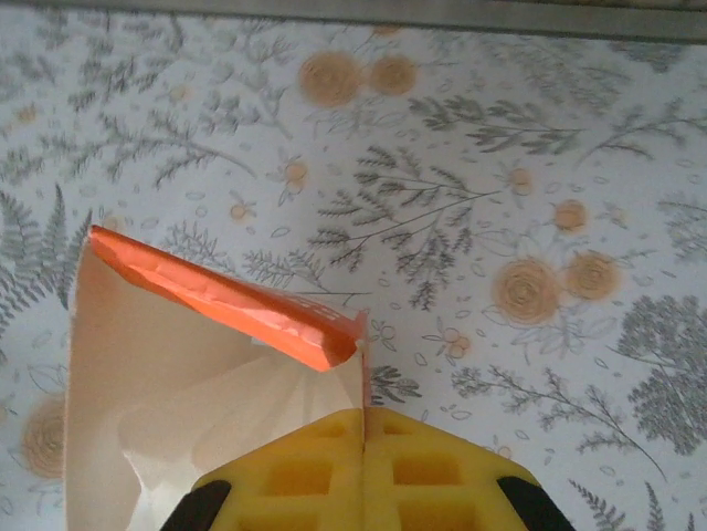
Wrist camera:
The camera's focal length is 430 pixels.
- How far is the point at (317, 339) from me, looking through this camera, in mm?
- 84 mm
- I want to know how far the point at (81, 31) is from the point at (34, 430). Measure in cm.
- 25.1 cm
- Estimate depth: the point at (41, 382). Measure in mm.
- 248 mm
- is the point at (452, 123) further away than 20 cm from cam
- Yes
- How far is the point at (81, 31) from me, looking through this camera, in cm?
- 28.1 cm
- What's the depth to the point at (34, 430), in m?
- 0.243 m
